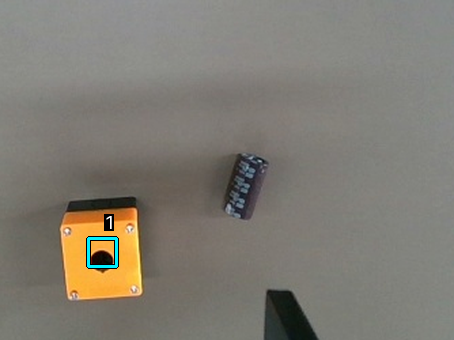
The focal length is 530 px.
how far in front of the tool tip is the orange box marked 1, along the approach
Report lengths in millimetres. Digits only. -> 335
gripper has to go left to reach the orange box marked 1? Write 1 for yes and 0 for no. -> 1
